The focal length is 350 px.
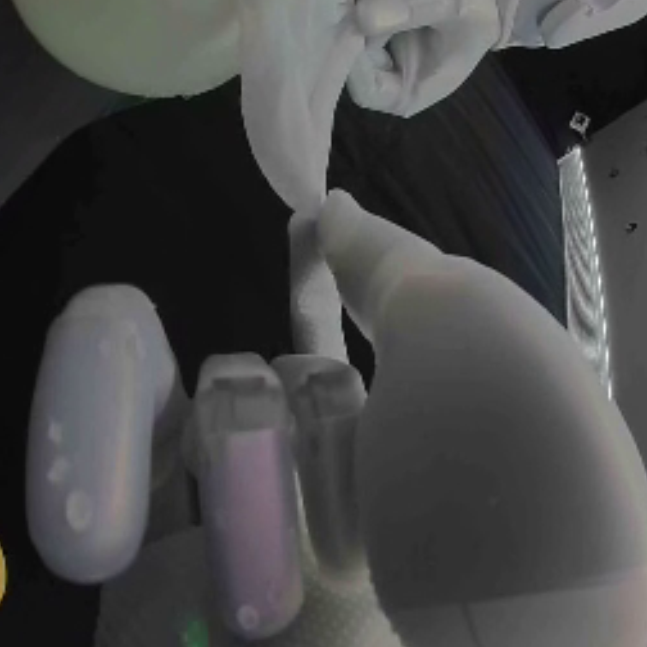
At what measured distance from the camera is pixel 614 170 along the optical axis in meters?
1.696

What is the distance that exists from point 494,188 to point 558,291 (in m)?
0.655

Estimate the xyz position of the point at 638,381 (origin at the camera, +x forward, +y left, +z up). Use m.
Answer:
(1.081, -1.345, -0.208)

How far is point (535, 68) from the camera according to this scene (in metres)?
1.945

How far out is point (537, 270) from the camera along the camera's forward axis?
1.436 m

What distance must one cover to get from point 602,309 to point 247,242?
1.755 meters

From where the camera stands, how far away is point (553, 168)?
6.921 ft

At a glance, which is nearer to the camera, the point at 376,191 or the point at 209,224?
the point at 209,224

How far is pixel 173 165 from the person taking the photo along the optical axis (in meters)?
0.610

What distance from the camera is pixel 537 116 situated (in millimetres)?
2149

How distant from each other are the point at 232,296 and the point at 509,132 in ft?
5.827

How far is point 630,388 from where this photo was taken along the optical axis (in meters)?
1.101

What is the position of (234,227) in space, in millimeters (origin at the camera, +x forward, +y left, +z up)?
(661, 175, 149)

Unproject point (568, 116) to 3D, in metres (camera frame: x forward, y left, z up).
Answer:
(2.072, -1.874, 1.332)

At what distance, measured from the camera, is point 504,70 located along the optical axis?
195.5 centimetres

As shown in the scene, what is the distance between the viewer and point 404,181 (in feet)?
3.215

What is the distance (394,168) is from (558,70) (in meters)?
2.095

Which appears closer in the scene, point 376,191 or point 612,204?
point 376,191

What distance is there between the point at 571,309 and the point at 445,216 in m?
1.136

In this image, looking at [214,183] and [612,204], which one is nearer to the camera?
[214,183]

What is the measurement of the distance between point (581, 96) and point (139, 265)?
2.943 m

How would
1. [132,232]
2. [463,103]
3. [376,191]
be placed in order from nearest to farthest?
[132,232] < [376,191] < [463,103]

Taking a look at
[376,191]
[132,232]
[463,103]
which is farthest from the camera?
[463,103]
